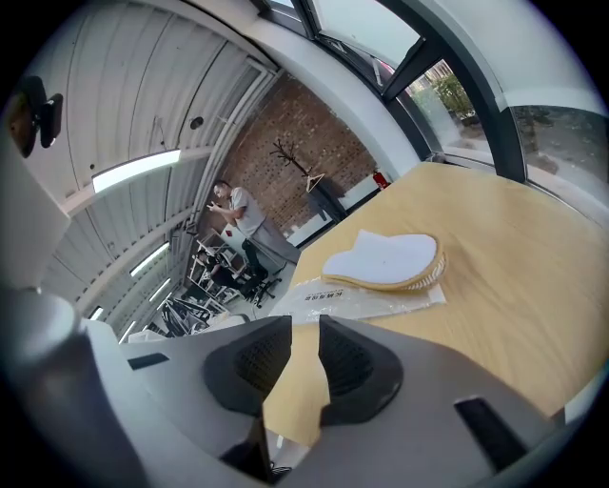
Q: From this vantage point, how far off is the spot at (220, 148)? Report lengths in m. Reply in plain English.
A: Close to 2.01 m.
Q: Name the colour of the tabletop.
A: Light wood brown
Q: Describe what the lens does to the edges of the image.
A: Fisheye distortion with dark corners
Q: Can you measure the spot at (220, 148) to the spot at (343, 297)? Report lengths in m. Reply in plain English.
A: Best guess: 2.97 m.
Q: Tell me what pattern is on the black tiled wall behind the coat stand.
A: The wall behind the coat stand is not black tile; it is brownish brick.
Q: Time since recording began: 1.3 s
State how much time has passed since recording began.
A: 1.3 s have passed since recording began.
